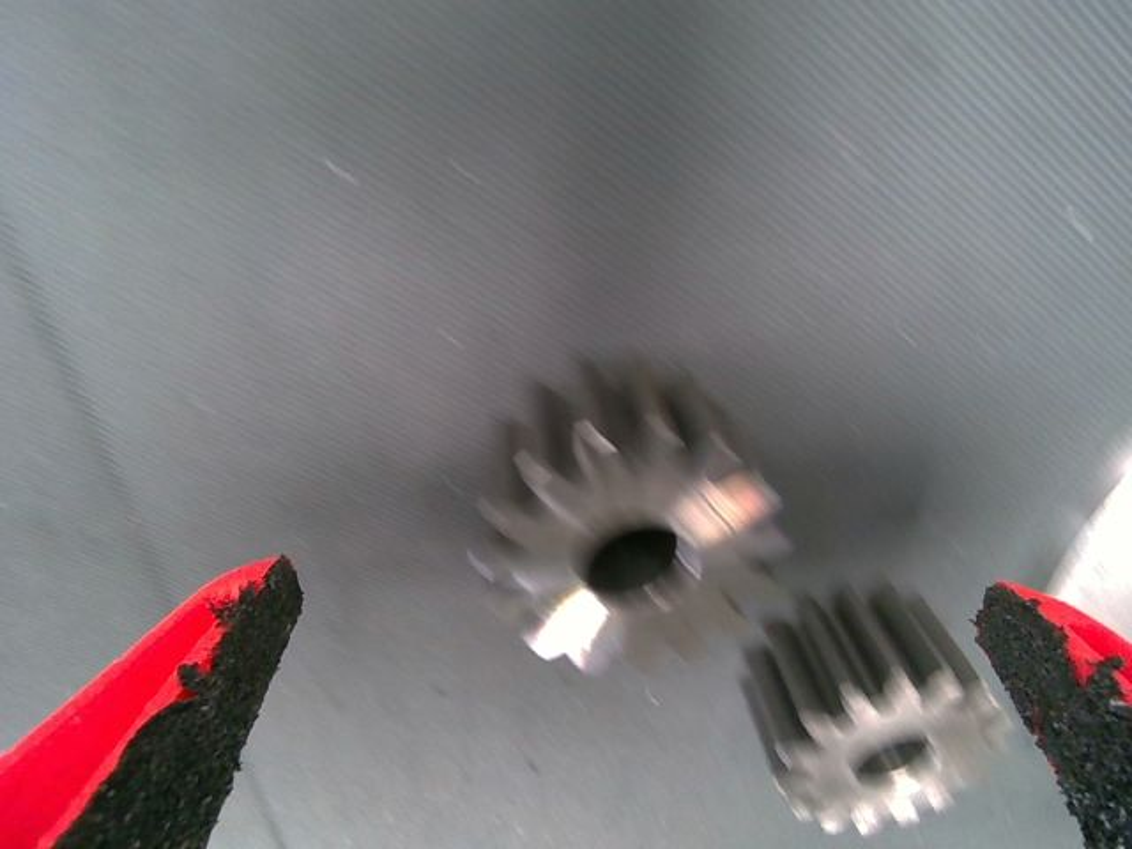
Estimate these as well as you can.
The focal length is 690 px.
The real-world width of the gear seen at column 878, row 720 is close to 4 cm.
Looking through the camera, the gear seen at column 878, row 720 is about 11 cm away.
